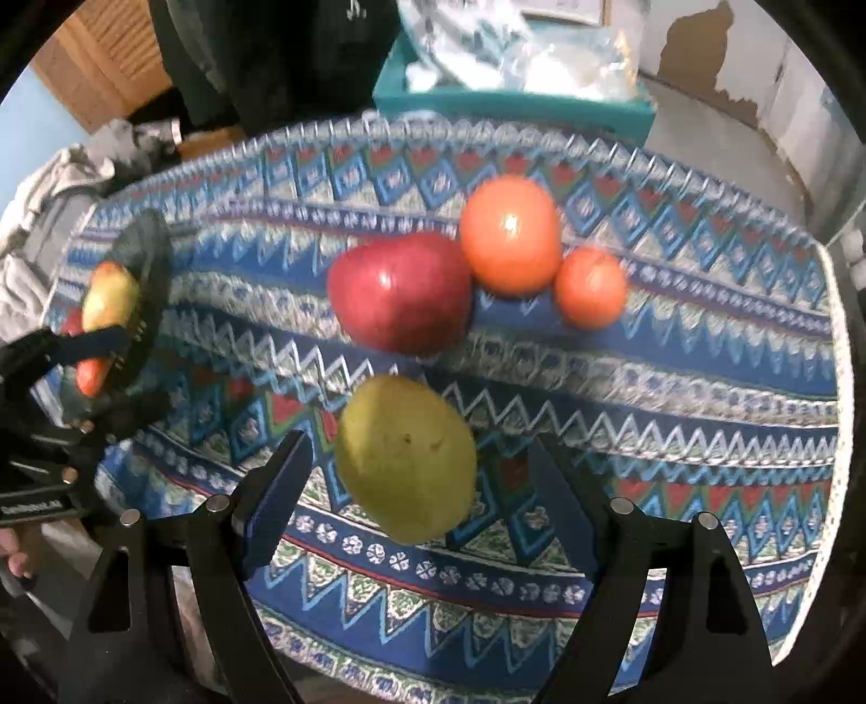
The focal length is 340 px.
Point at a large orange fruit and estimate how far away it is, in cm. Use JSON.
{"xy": [509, 233], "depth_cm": 15.1}
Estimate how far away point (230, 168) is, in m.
0.287
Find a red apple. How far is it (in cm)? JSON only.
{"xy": [401, 293], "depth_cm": 14.1}
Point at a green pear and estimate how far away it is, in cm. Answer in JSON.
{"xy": [406, 461], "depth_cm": 11.8}
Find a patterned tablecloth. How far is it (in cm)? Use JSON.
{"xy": [677, 434], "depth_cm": 15.3}
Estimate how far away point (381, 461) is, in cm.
11.9
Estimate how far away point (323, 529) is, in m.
0.165
